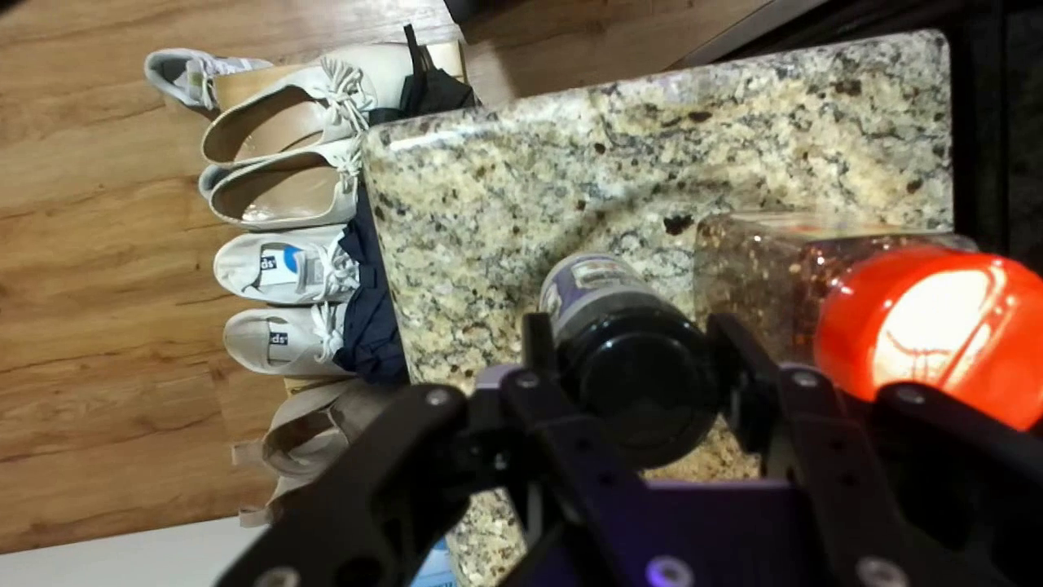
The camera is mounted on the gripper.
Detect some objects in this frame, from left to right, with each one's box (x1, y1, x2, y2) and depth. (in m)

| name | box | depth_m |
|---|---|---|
| white sneaker | [143, 48, 272, 110] | 1.008 |
| white sneaker | [201, 44, 412, 166] | 0.603 |
| white sneaker | [208, 138, 361, 231] | 0.643 |
| white sneaker | [213, 226, 359, 305] | 0.629 |
| white sneaker | [223, 303, 347, 377] | 0.687 |
| dark blue cloth | [333, 181, 409, 384] | 0.618 |

